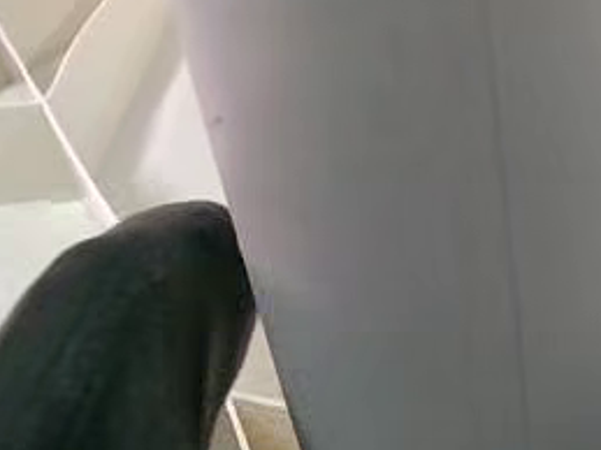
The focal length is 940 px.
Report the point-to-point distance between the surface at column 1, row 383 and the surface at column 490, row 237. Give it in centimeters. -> Taking depth into account, the surface at column 1, row 383 and the surface at column 490, row 237 are 4 cm apart.
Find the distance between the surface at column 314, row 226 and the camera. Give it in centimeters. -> The surface at column 314, row 226 appears at a camera distance of 7 cm.
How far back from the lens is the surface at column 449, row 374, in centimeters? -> The surface at column 449, row 374 is at a depth of 8 cm.
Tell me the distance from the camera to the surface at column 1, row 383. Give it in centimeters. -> Along the camera's viewing axis, the surface at column 1, row 383 is 7 cm out.
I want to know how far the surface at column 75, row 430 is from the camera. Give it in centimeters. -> The surface at column 75, row 430 lies at roughly 7 cm from the camera.
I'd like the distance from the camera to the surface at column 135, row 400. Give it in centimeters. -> The estimated depth of the surface at column 135, row 400 from the camera is 7 cm.
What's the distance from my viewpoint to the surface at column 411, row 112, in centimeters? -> The camera is separated from the surface at column 411, row 112 by 6 cm.
